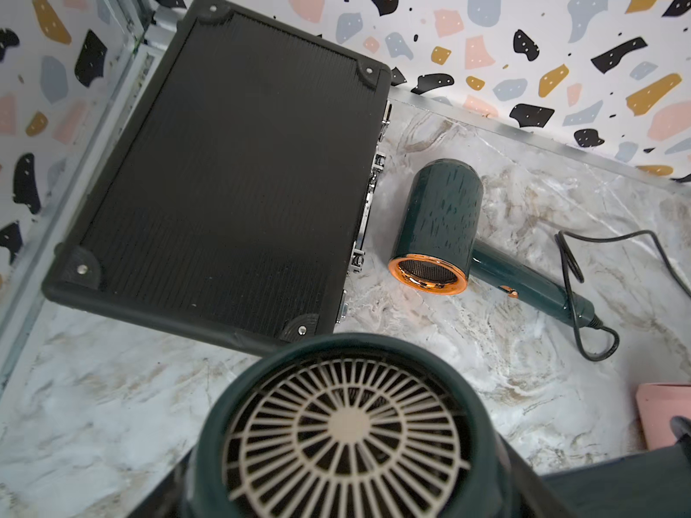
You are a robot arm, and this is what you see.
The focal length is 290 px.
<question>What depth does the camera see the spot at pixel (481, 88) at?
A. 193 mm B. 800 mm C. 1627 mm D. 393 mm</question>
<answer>D</answer>
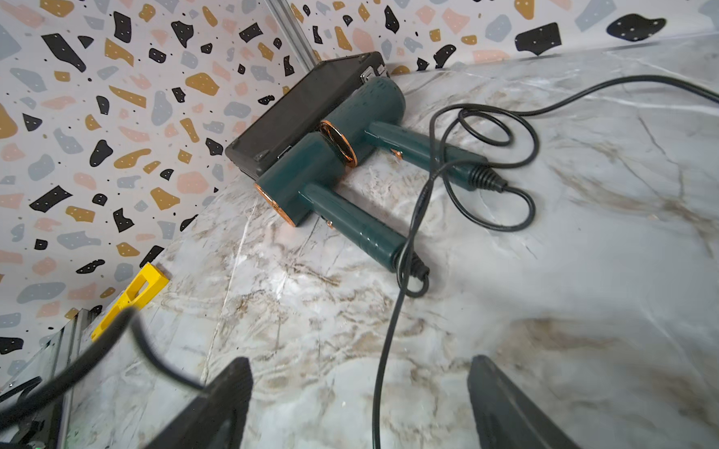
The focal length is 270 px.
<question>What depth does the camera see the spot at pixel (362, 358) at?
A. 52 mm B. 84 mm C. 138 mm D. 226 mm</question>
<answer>D</answer>
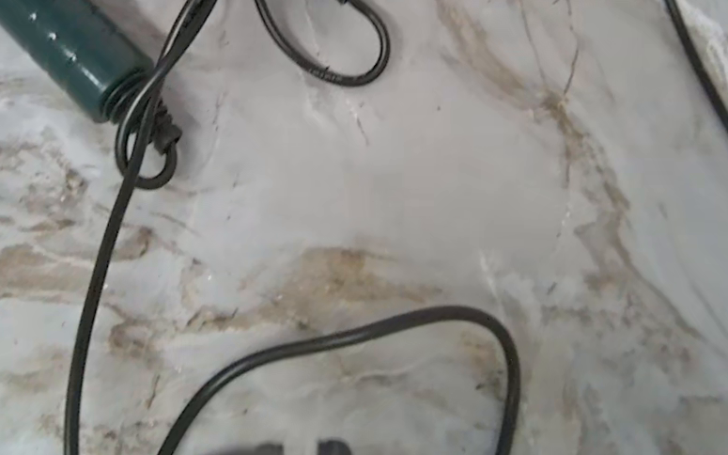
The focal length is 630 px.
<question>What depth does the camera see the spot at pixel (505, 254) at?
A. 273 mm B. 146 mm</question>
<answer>A</answer>
